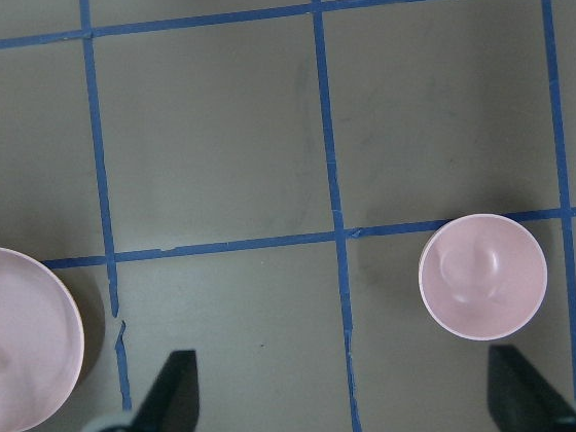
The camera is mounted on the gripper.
Input: How far does the TCP still need to travel forward to reach the level of the bowl near (481, 276) in mm? Leave out the unit.
Output: 330
Input: Is the bowl near (481, 276) located at the right of the gripper, in this picture?
Output: yes
